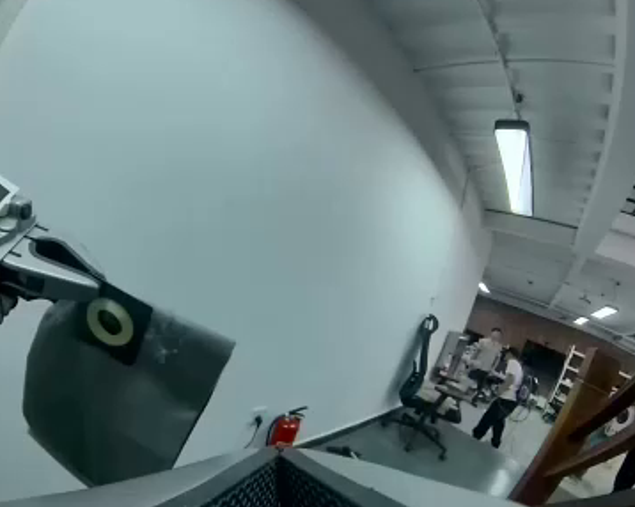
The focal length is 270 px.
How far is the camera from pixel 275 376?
1.19m

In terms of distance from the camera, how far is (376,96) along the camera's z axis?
1357 millimetres

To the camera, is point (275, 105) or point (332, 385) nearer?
point (275, 105)

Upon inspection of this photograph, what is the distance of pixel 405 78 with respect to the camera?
4.989 ft

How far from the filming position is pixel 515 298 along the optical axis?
5.24m

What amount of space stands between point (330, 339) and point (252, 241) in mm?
756

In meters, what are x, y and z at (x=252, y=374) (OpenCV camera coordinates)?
(-0.285, 0.539, 1.086)

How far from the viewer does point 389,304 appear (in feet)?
5.99

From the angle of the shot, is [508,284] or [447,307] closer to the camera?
[447,307]

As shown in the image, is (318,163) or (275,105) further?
(318,163)

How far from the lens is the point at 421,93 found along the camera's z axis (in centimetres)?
166.1

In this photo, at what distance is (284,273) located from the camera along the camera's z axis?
3.684ft

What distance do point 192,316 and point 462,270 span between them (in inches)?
113.59

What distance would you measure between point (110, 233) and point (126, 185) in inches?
5.64

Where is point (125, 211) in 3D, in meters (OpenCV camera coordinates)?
(-0.537, -0.142, 0.660)

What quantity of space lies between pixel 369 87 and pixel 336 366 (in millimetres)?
1536

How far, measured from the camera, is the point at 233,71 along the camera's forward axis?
82.6 centimetres

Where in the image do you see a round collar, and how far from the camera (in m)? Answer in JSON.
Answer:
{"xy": [110, 323], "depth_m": 0.224}

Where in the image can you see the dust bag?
(121, 383)
